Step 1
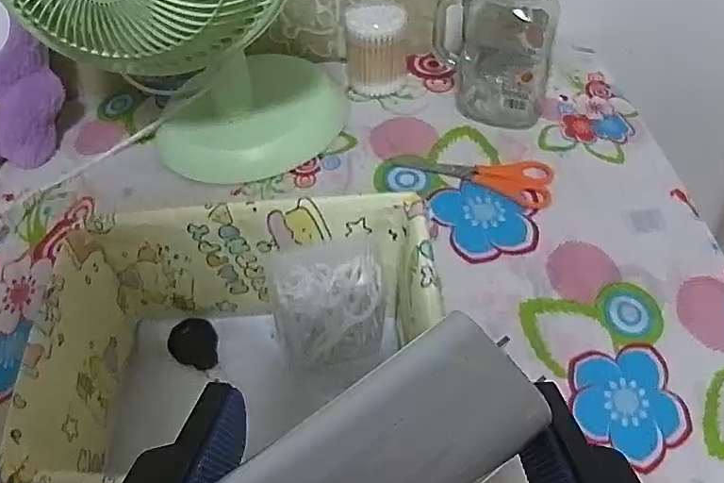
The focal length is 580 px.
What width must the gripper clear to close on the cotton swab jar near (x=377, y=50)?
5.2 centimetres
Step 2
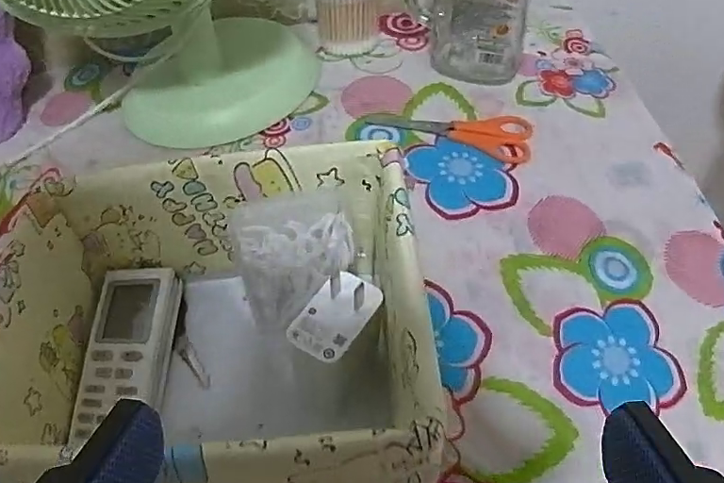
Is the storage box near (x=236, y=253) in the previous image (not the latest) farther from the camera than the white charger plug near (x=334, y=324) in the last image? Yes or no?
yes
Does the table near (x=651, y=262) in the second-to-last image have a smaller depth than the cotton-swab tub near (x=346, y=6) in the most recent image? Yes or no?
yes
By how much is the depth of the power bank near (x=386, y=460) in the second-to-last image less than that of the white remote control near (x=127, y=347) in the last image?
19.7 centimetres
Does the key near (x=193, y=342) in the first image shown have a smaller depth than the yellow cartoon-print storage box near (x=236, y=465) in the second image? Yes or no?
no
